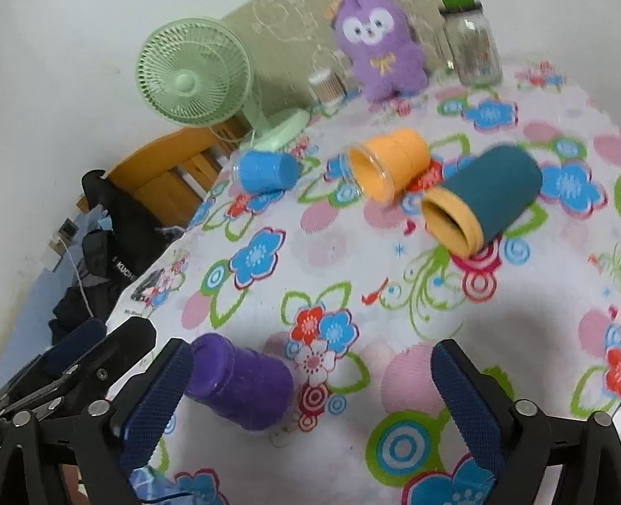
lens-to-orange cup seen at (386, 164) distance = 28.4 centimetres
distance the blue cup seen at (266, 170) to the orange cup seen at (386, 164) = 19.9 centimetres
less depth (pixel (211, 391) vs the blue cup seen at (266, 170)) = Pixel (211, 391)
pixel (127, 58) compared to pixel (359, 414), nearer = Pixel (359, 414)
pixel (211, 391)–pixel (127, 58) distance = 84.7 centimetres
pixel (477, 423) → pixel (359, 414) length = 15.1 centimetres
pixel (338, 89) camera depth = 57.7 centimetres
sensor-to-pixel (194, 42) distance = 38.6 centimetres
